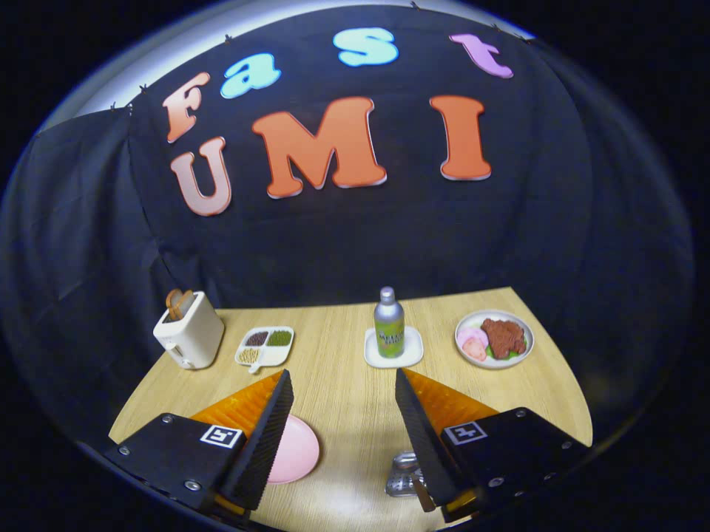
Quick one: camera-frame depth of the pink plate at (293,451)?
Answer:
Looks like 29.4cm.
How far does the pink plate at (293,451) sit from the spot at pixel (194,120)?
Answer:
It's about 111.6cm.
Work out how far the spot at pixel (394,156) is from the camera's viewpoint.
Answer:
Looks like 59.0cm.
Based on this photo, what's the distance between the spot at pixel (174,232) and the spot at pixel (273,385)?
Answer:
Straight line: 106.5cm.
